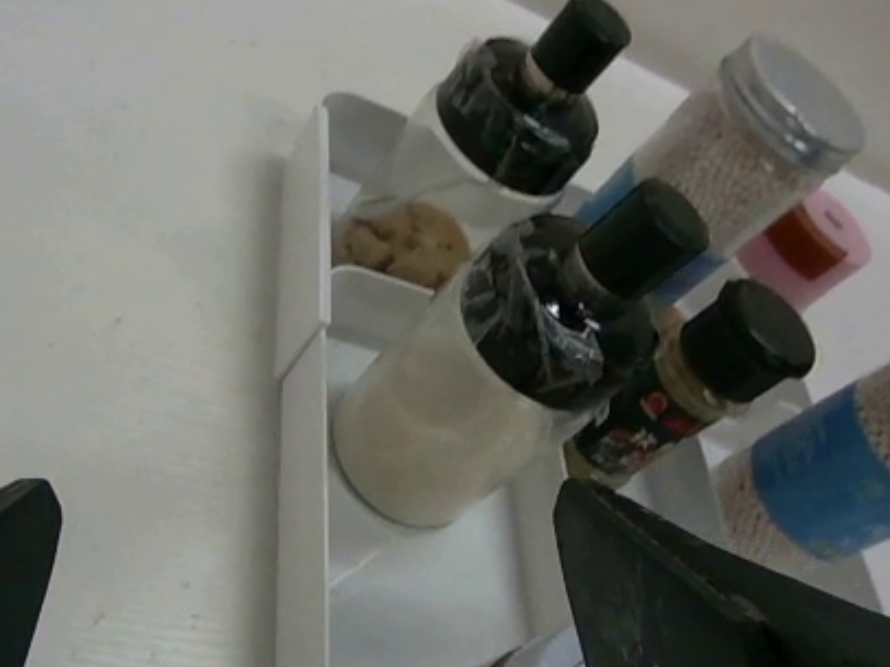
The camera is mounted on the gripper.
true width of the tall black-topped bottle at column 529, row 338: 5.8 cm.
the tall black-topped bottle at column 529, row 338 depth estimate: 23.3 cm.
